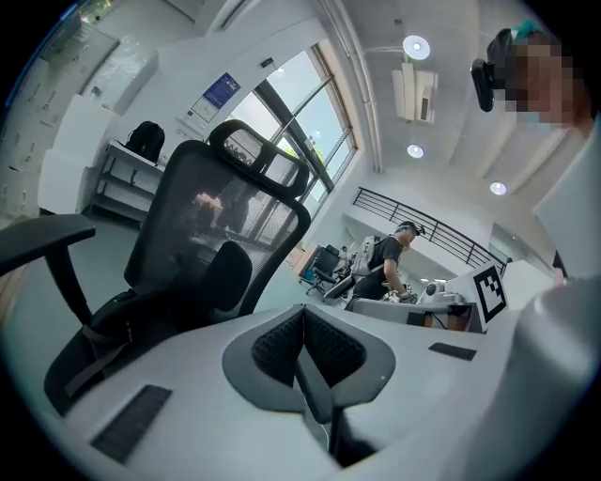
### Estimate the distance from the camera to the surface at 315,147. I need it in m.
Somewhere near 3.27 m.

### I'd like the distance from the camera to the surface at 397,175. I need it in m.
Roughly 4.76 m from the viewpoint.

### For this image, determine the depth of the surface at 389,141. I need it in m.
About 4.06 m.

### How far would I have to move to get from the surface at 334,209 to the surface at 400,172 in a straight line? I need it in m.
3.27 m or so.

